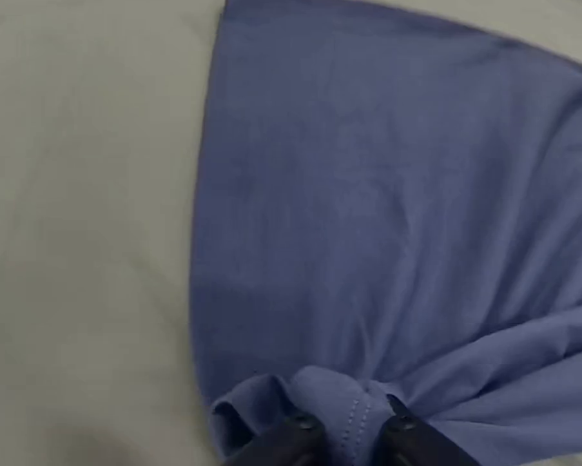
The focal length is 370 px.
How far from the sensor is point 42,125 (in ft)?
0.551

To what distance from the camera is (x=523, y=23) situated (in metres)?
0.277

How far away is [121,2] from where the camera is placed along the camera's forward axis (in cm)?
22.4

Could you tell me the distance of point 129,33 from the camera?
0.676 ft

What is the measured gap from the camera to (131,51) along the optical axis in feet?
0.651
